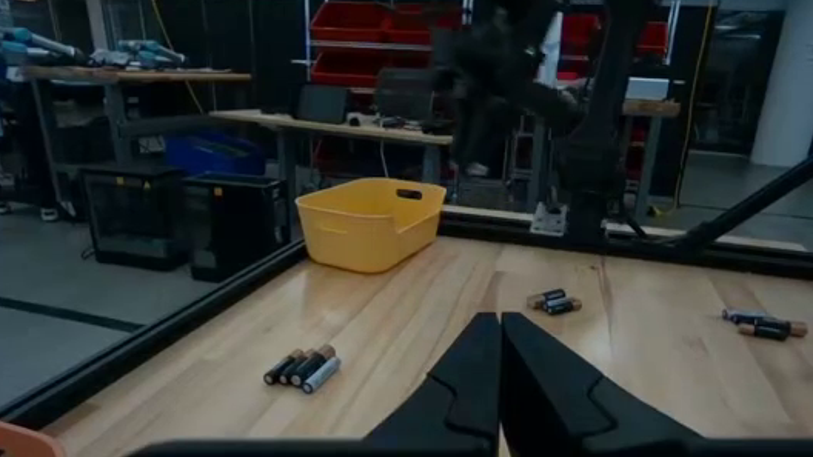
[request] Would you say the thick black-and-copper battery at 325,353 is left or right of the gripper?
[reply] To reach the thick black-and-copper battery at 325,353, the hand has to go left.
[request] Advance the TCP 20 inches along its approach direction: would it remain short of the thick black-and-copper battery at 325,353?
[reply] Nope
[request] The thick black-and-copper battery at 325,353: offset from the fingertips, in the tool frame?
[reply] Using the gripper's own axes, the move from the fingertips to the thick black-and-copper battery at 325,353 is 4.6 inches to the left, 6.7 inches down and 10.6 inches forward.
